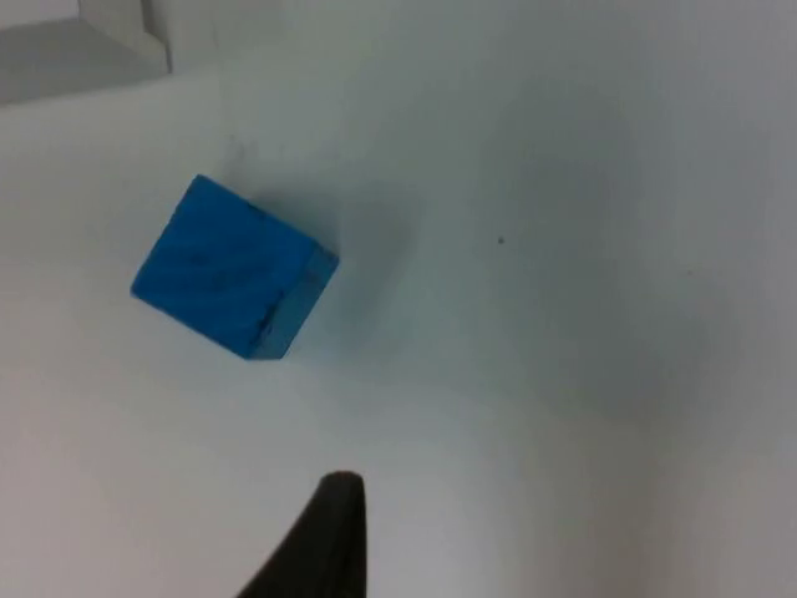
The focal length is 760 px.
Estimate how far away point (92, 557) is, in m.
0.310
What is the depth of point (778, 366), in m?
0.291
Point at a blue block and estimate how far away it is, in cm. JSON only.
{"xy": [231, 284], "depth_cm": 26.1}
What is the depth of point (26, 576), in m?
0.312
